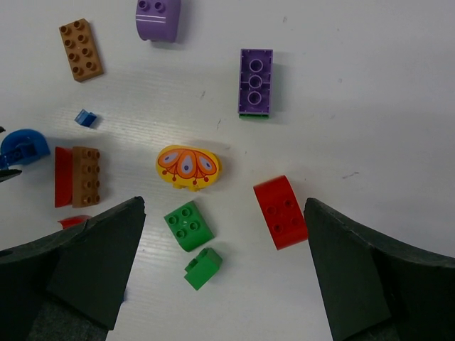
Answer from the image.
Which way would a fan aimed from the small blue lego located at (x=24, y=145) at the red block located at (x=279, y=204) push the air, right or left as seen by the camera?
right
If the image were rotated 90 degrees counterclockwise, would the small blue lego located at (x=24, y=145) be above or below the red block located at (x=279, y=204)?
below
